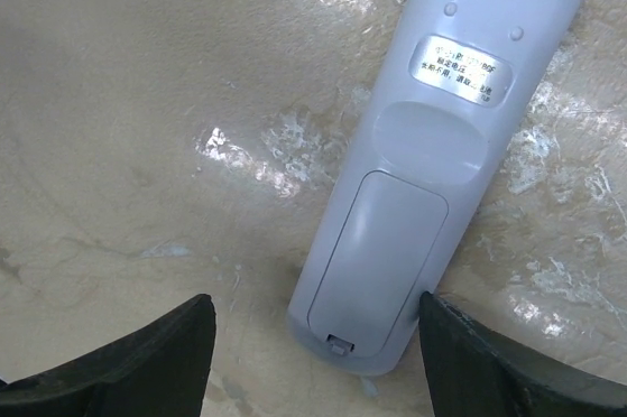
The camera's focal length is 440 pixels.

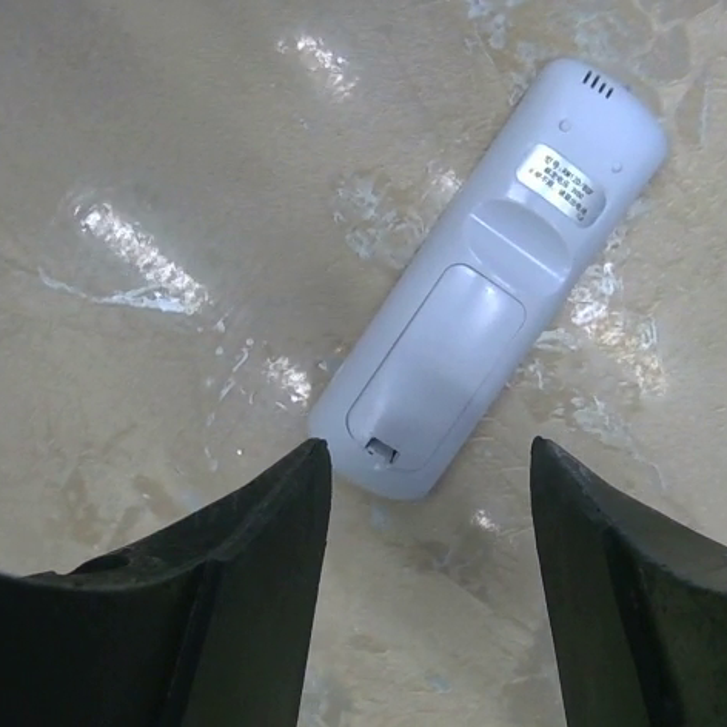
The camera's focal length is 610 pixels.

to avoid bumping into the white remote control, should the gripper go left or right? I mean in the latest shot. left
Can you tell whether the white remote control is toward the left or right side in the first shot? right
